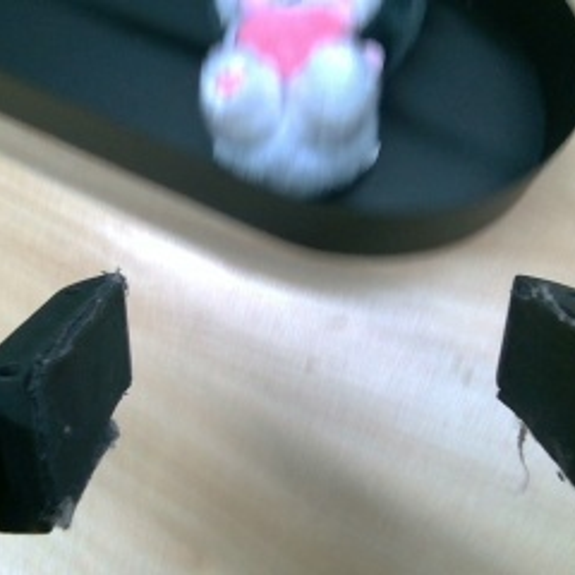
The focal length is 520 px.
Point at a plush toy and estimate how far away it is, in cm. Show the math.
Location: (293, 68)
Opposite edges: (199, 89), (376, 101)
Size in pixels = √((376 − 199)² + (101 − 89)²) = 177 px
Physical size ≈ 4.9 cm
Depth = focal length × physical size / size in pixels = 520 × 4.9 / 177 = 14.4 cm
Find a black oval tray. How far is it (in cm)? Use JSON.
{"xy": [92, 75], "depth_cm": 20.1}
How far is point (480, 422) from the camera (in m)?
0.151
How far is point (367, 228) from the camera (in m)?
0.155
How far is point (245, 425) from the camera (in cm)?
14.8
